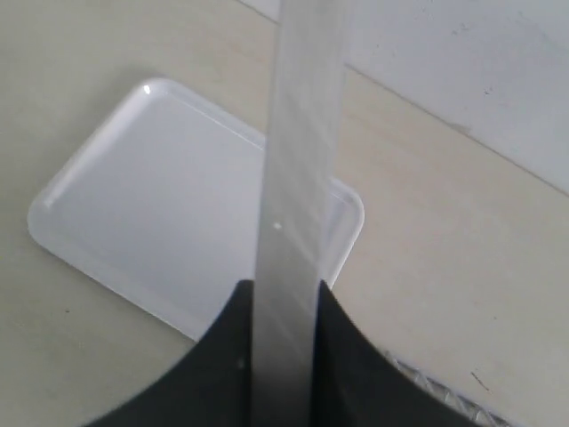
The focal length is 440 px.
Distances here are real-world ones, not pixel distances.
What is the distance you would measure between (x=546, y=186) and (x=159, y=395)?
1.761ft

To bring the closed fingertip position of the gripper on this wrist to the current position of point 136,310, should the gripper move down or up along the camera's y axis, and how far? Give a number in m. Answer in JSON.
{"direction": "down", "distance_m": 0.065}

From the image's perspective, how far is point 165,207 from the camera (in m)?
0.40

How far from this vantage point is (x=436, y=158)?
48.1cm

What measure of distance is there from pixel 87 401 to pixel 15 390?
0.175 ft

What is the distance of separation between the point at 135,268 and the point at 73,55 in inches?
8.88

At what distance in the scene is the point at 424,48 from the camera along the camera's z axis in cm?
43.1

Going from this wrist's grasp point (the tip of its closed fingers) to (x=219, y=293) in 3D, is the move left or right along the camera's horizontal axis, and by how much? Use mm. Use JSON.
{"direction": "left", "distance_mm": 56}

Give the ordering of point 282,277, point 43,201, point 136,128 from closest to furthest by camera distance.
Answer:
point 282,277
point 43,201
point 136,128

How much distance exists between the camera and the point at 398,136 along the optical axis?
0.48m

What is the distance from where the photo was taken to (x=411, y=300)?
421 millimetres

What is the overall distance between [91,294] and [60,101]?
18.7 cm

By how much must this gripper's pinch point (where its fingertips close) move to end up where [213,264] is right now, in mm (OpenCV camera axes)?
(-62, 31, 274)

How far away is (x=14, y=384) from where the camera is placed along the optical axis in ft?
1.09

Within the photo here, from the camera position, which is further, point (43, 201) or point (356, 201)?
point (356, 201)

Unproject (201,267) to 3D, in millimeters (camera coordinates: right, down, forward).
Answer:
(-73, 64, 391)

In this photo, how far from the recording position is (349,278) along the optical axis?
0.42 m

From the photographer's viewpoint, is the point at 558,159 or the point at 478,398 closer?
the point at 478,398

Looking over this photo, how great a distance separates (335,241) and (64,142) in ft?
0.88

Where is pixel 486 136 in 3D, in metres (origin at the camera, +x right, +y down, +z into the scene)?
(0.226, -0.065, 0.490)

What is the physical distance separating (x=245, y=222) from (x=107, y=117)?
0.17m

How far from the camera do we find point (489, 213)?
47.2 cm

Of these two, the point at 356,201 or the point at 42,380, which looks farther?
the point at 356,201

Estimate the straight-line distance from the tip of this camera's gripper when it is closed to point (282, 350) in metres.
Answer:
0.04

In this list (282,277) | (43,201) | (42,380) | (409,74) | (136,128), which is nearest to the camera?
(282,277)

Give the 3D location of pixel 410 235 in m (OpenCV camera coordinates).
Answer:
(0.129, 0.041, 0.444)

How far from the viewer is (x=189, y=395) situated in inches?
2.61
